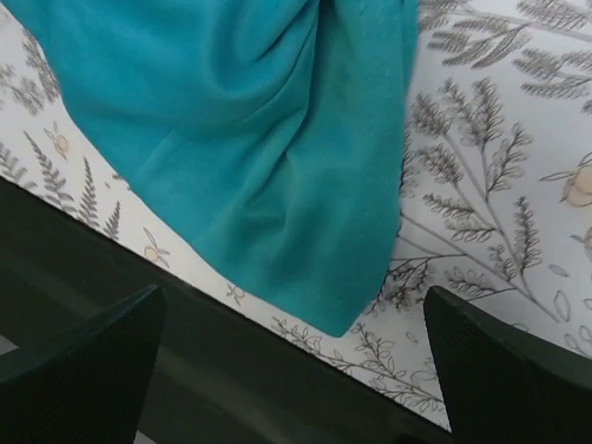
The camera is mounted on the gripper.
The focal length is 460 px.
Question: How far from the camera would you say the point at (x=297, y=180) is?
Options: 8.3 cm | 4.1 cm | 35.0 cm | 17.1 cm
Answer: 17.1 cm

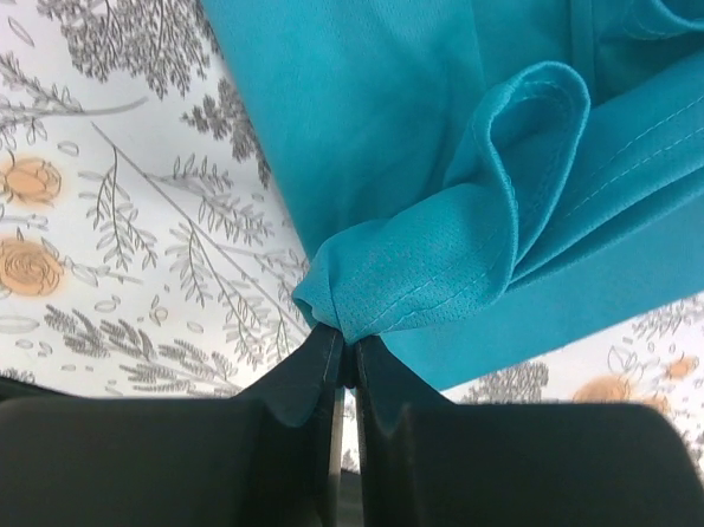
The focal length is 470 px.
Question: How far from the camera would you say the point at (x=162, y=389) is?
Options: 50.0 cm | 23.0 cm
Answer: 23.0 cm

